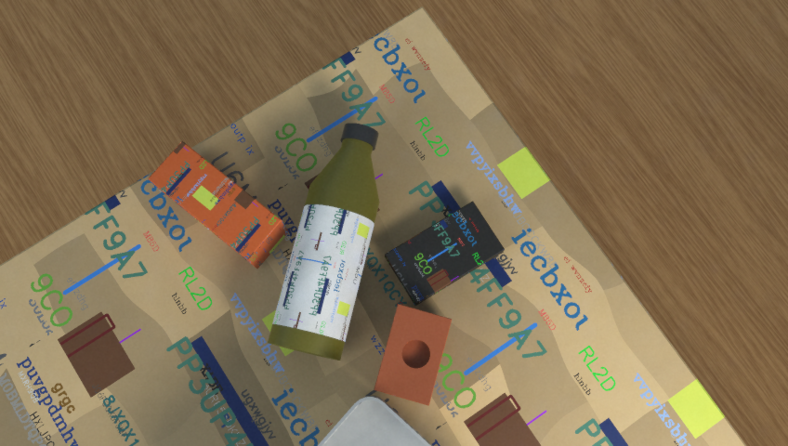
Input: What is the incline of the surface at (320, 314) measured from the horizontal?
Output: 16 deg
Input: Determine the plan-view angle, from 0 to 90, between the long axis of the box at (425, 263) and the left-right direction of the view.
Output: 32 deg
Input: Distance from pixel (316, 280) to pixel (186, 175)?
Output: 13.8cm
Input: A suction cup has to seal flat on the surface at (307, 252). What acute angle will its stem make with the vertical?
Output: 30 deg
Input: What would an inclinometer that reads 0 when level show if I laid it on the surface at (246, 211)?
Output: 0 deg
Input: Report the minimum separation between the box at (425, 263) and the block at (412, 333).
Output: 0.7cm
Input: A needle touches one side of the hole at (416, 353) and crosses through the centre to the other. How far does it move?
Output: 2.2cm
